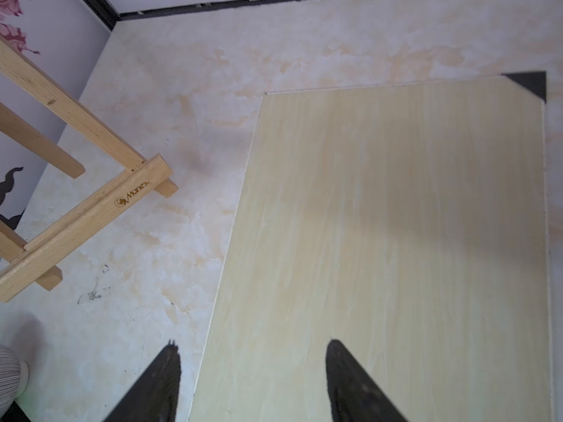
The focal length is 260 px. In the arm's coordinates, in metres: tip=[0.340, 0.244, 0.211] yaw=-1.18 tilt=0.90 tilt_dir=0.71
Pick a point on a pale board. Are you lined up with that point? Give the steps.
Pale board: pixel (390, 250)
Spot straight below the gripper: (324, 336)
Gap right in the image ≈ 0.074 m
Gap up in the image ≈ 0.077 m
Image right, in the arm's axes = (cos(yaw), sin(yaw)) = (cos(-1.18), sin(-1.18)) = (0.381, -0.925)
Image up, in the arm's axes = (-sin(yaw), cos(yaw)) = (0.925, 0.381)
Move = gap right × image right + gap up × image up = 0.074 × (0.381, -0.925) + 0.077 × (0.925, 0.381) = (0.099, -0.039) m
Goal = tip + move = (0.340, 0.244) + (0.099, -0.039) = (0.439, 0.205) m
Distance to move = √(0.099² + (-0.039)²) = 0.106 m
Lined up (within 0.02 m)? 0.106 ≥ 0.02, so no
